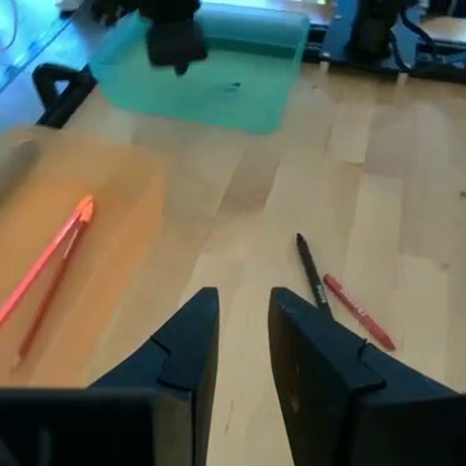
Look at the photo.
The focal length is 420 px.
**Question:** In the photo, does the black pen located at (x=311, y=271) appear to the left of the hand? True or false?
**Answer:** False

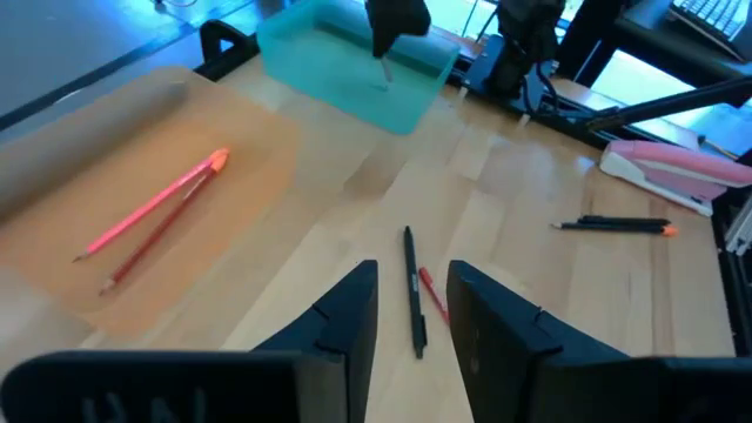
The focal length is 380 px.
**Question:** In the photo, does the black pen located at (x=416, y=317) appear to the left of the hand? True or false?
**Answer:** False

